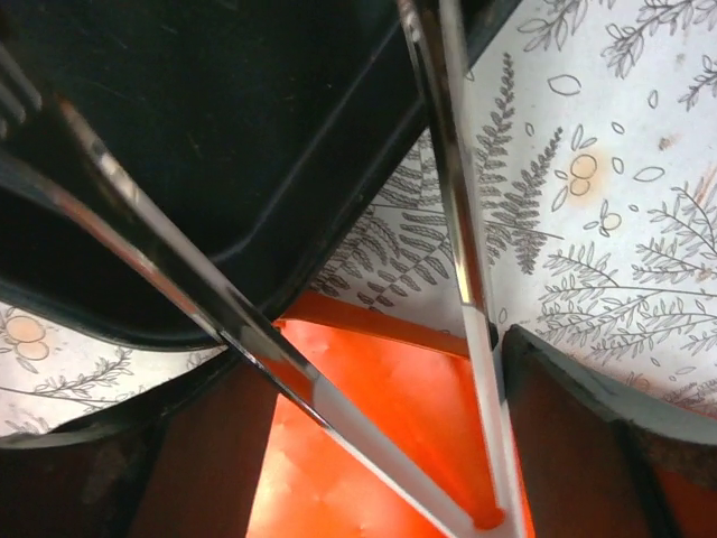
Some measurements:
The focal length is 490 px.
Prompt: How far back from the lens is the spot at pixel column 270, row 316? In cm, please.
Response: I'd estimate 13.9 cm.

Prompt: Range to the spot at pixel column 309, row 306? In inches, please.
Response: Depth: 6.1 in.

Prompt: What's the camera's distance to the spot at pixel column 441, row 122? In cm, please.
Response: That's 10.7 cm.

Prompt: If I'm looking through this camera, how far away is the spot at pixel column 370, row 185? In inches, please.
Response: Roughly 4.9 in from the viewpoint.

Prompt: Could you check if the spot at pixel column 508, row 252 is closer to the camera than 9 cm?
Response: Nope.

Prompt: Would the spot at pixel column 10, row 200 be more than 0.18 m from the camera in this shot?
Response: Nope.

